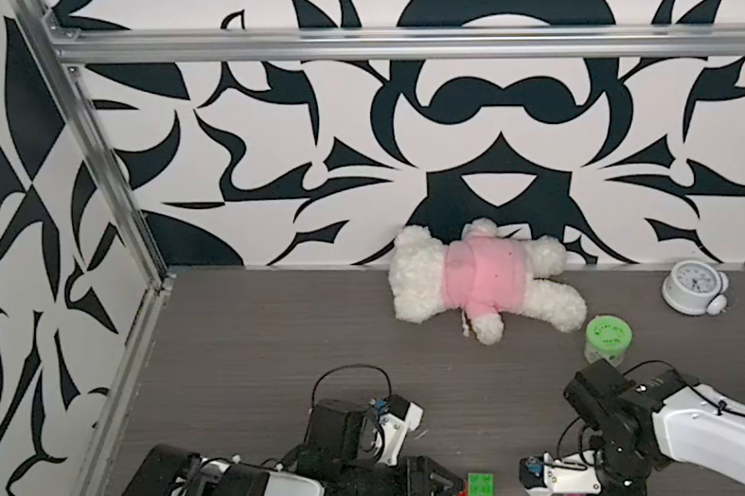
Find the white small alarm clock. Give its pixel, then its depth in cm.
(696, 287), 116.0 cm
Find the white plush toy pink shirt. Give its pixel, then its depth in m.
(482, 277), 1.098 m
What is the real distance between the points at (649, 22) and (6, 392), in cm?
95.1
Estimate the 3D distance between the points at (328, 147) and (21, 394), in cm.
54.3
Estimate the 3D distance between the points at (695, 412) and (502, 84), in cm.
59.5
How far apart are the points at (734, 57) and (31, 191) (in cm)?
96.1
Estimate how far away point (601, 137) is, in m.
1.09
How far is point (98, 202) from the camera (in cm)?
111.2
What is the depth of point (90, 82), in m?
1.00
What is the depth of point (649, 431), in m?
0.67
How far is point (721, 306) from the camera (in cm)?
115.2
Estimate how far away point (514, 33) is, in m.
0.96
